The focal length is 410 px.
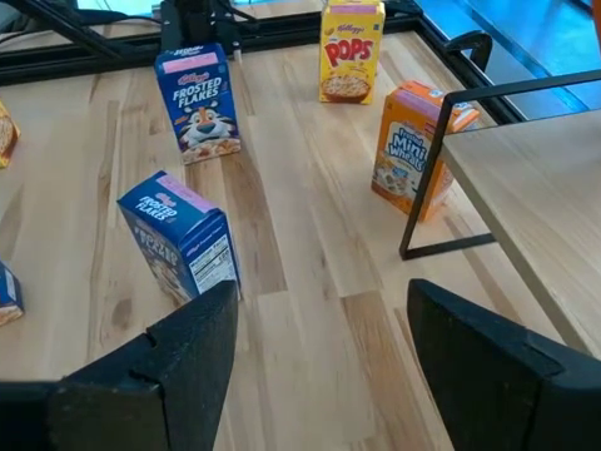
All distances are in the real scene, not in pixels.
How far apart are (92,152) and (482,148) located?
457 millimetres

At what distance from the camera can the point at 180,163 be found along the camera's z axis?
1.632ft

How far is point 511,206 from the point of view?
0.251m

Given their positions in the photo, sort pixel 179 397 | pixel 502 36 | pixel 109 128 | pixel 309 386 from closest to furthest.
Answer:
pixel 179 397, pixel 309 386, pixel 109 128, pixel 502 36

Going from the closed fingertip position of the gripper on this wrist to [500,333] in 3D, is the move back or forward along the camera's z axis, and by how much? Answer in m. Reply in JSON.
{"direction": "back", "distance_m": 0.036}

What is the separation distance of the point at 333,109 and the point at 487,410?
53.0cm

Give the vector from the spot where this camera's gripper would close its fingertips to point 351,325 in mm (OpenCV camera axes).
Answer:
(37, 69, 251)

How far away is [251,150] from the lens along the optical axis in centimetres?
51.2

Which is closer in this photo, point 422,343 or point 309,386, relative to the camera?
point 422,343

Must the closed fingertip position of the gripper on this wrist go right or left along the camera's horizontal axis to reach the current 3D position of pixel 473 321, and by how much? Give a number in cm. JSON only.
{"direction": "right", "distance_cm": 2.6}

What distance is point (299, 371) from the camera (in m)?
0.334

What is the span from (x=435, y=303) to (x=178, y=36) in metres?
0.670

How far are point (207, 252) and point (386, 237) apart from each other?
8.03 inches

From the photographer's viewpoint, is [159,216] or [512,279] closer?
[159,216]

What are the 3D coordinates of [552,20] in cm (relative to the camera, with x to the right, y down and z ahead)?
(159.3, -129.6, 259.0)

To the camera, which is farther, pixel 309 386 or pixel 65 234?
pixel 65 234

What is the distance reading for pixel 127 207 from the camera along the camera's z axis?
286 millimetres

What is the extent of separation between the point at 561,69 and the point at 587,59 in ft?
0.688

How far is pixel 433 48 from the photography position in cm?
66.4

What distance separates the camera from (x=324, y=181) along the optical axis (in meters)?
0.476

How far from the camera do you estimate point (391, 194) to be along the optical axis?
1.454ft

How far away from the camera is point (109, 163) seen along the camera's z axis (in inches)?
19.62

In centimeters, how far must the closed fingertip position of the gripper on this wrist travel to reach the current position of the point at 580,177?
23.8

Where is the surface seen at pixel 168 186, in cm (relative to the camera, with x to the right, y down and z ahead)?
(-9.8, -2.9, 29.7)

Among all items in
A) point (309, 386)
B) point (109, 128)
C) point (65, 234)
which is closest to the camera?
point (309, 386)

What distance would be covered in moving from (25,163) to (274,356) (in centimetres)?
40.7

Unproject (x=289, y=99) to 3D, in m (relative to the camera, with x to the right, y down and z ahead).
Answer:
(-0.016, -0.180, 0.581)
